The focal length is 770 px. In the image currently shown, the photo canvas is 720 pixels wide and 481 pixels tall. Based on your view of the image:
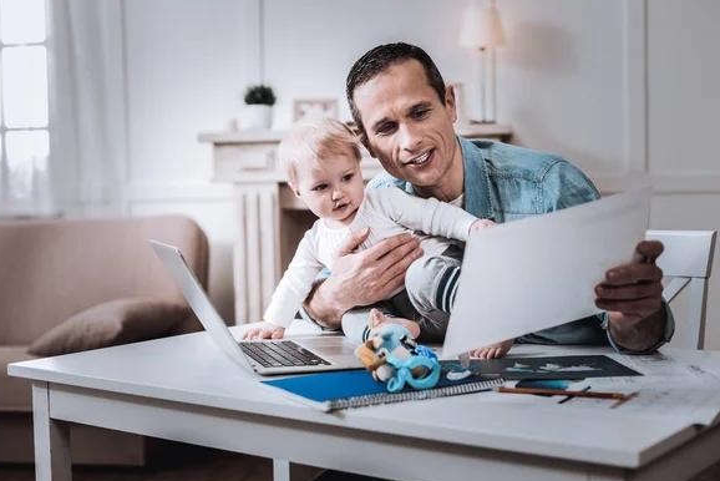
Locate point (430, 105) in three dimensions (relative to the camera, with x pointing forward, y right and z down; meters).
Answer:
(1.39, 0.13, -0.24)

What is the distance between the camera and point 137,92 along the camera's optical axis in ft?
12.7

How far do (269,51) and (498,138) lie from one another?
1206 millimetres

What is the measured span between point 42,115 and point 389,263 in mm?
3078

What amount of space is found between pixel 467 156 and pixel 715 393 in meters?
0.72

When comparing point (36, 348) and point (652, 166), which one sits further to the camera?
point (652, 166)

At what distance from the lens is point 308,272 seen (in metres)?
1.60

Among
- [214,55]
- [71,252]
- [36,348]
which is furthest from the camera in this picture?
[214,55]

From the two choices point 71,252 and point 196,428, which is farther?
point 71,252

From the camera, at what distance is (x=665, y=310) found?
3.70ft

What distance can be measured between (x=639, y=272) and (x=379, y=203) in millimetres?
672

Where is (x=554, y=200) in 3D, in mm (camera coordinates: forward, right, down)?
(1431, 362, -75)

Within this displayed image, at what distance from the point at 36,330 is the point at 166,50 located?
5.16 ft

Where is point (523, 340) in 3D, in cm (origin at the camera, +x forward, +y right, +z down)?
(135, 29, 18)

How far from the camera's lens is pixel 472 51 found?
3429 millimetres

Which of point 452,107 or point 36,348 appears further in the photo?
point 36,348

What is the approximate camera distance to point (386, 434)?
32.9 inches

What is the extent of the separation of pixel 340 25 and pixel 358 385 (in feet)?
9.54

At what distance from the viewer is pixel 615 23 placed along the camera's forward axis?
3.31 metres

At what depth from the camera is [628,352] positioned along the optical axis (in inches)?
45.9

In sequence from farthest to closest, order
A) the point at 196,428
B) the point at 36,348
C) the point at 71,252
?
the point at 71,252 → the point at 36,348 → the point at 196,428

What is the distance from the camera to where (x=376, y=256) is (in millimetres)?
1404

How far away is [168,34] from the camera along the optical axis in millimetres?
3820
